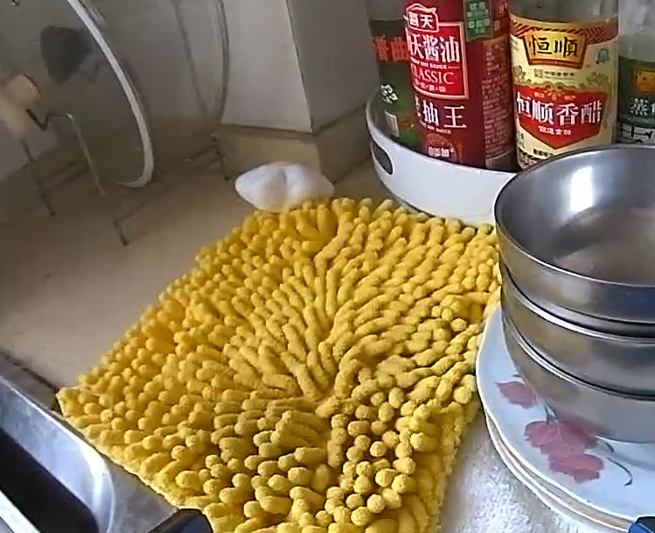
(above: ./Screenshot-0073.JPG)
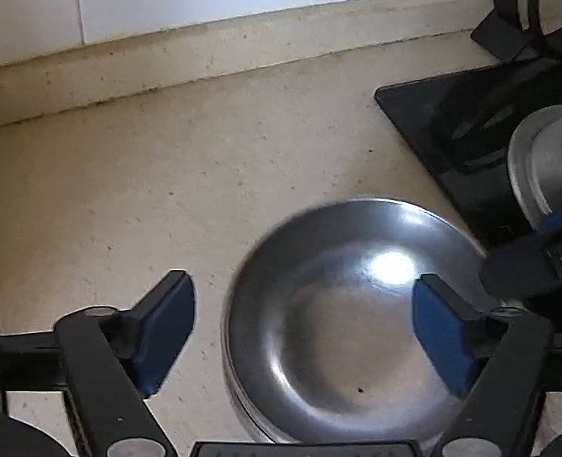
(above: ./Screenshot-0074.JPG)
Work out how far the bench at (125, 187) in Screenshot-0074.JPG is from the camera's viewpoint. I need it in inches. 14.2
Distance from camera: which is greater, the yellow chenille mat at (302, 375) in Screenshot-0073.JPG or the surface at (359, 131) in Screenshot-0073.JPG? surface at (359, 131) in Screenshot-0073.JPG
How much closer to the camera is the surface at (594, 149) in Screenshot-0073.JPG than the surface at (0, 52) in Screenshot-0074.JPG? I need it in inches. 3.1
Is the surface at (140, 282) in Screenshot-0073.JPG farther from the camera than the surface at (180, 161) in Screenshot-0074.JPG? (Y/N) Y.
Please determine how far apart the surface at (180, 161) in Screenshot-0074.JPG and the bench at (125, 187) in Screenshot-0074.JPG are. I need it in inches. 1.7
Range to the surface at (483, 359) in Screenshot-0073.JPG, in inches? 12.3
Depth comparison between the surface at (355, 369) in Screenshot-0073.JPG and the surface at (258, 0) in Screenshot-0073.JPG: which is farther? surface at (258, 0) in Screenshot-0073.JPG
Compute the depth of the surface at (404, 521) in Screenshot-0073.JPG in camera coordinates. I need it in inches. 9.9
